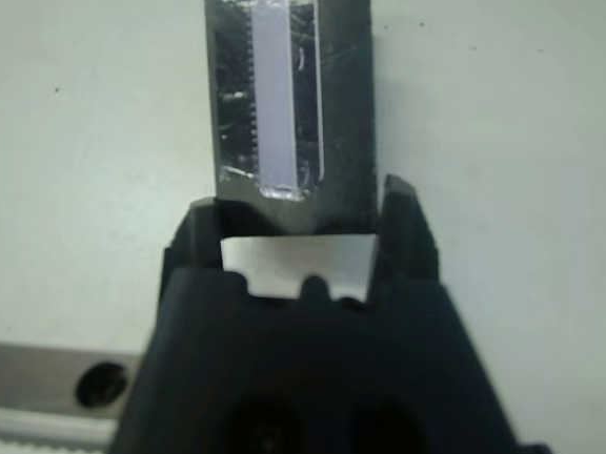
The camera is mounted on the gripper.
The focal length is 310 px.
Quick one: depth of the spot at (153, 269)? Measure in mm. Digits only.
142
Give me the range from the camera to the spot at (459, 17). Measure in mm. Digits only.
180
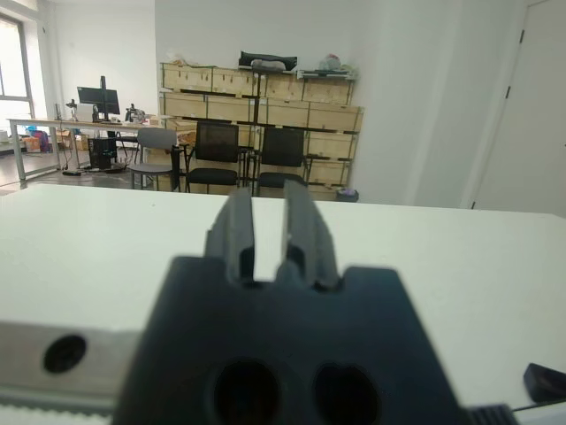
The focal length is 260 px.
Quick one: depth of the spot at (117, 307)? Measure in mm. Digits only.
273
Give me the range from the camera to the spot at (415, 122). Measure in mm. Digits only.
2732
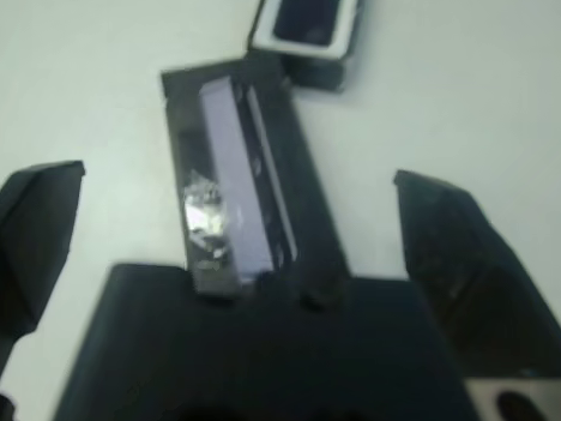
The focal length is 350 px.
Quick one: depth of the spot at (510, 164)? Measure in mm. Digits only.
168
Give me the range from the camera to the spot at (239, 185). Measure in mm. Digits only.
139
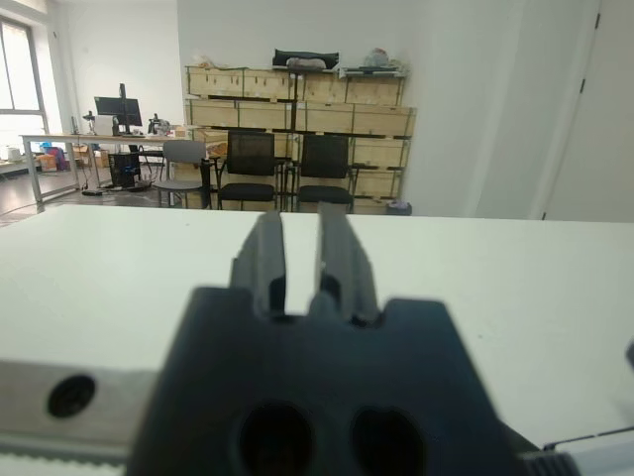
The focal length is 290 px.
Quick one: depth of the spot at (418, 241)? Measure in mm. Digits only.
555
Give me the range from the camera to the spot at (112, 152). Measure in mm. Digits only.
3463
